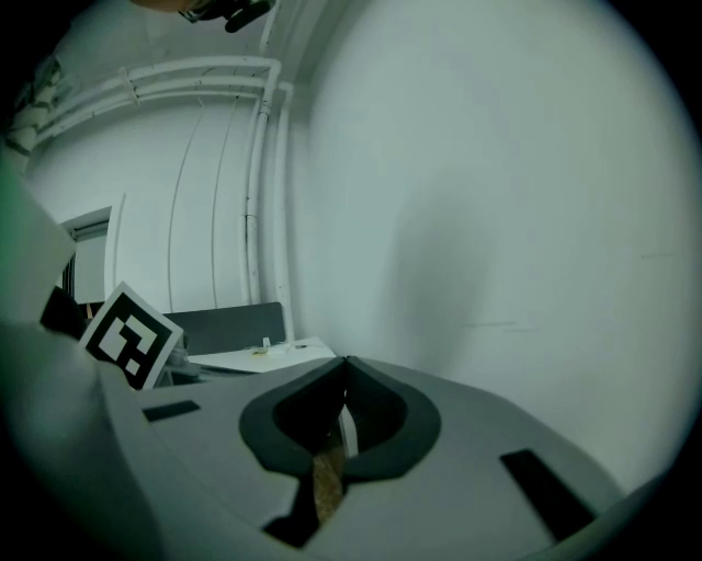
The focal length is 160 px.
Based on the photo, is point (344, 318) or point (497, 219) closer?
point (497, 219)

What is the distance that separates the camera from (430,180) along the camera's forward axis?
1.149 feet

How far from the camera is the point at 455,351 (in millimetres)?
336

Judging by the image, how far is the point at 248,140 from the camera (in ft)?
2.957

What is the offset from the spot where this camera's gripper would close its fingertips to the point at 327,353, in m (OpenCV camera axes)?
(-0.111, 0.309, 0.655)

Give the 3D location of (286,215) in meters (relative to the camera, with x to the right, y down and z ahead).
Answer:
(-0.461, -0.451, 1.094)

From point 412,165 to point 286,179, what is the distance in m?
1.067

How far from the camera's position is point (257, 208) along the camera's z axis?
37.61 inches

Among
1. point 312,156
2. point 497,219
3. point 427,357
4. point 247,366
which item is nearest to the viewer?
point 497,219

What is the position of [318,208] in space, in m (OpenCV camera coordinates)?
(-0.222, -0.470, 1.053)

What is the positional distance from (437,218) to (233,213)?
45.85 inches

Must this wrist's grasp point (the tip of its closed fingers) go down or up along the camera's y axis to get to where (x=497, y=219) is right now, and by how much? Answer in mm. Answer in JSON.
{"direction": "up", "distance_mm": 162}

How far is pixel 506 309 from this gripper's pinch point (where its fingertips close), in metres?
0.321

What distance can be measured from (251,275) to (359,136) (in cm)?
91.8

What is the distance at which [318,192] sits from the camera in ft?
3.374

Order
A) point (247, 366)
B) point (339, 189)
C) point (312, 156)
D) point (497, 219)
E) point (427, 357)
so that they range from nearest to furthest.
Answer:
point (497, 219)
point (427, 357)
point (247, 366)
point (339, 189)
point (312, 156)

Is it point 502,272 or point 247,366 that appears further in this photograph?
point 247,366

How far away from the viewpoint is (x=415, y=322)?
44.5 cm

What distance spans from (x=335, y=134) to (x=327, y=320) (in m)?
1.156

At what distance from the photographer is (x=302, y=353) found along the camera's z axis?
0.773 meters

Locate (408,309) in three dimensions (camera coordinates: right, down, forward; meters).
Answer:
(0.165, 0.090, 0.464)

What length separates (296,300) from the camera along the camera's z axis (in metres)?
1.093

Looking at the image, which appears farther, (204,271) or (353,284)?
(204,271)

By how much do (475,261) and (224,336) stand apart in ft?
3.696

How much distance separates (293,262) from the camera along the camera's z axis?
3.604 feet

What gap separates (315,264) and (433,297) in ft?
3.011

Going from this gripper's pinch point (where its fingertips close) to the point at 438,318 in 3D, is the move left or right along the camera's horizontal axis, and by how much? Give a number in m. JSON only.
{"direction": "right", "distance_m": 0.220}
